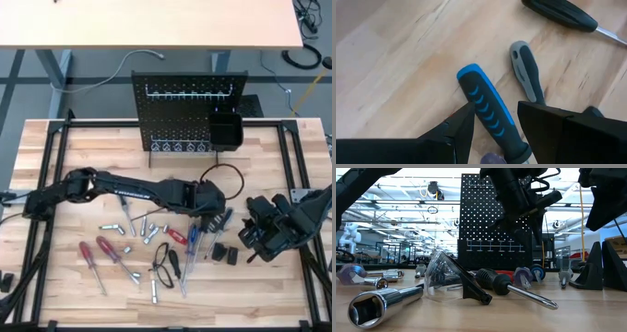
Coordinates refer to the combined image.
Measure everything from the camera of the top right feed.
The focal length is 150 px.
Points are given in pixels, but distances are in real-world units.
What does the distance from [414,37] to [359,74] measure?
3.01 inches

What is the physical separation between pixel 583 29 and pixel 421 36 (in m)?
0.226

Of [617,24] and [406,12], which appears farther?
[617,24]

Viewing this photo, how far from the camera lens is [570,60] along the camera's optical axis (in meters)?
0.214

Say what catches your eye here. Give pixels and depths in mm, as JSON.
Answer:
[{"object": "grey-handled screwdriver", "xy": [527, 75], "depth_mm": 178}, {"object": "blue-handled screwdriver", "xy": [488, 109], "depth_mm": 152}]

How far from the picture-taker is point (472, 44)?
0.196 m

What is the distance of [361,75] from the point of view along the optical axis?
170 millimetres

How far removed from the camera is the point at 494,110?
0.153 meters

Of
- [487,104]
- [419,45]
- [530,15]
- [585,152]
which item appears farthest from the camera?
[530,15]

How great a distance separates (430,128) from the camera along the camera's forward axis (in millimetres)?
172

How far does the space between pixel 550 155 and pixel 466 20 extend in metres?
0.187

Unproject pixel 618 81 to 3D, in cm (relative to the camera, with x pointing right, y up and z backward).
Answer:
(20.5, 0.2, -22.0)

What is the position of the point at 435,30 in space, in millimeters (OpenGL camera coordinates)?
(-61, 69, -192)

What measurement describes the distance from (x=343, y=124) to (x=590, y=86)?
0.314 metres

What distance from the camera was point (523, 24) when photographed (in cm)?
21.2

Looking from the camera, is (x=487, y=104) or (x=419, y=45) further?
(x=419, y=45)

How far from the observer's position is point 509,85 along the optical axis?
19.4 cm

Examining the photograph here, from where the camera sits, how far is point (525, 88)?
0.603ft
